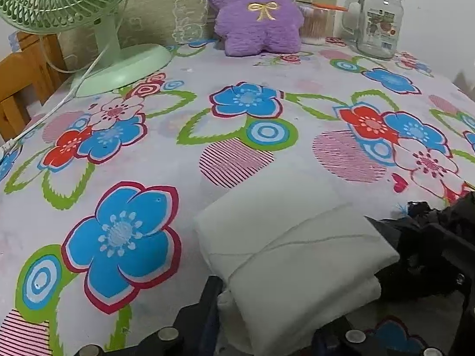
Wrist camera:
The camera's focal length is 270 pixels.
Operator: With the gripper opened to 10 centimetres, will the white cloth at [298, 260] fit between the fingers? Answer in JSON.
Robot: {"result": true}
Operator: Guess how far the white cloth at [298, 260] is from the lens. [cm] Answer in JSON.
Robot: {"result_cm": 9.0}
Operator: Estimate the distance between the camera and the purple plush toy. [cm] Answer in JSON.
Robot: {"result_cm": 30.4}
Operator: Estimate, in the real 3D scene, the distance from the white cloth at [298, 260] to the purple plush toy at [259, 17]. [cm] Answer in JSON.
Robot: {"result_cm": 36.7}
